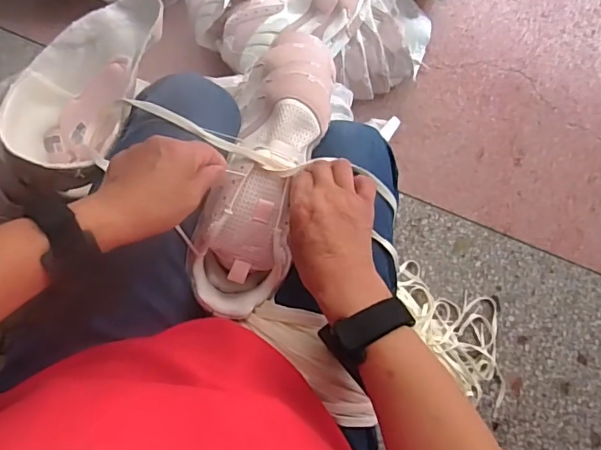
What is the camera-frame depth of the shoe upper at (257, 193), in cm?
51.3
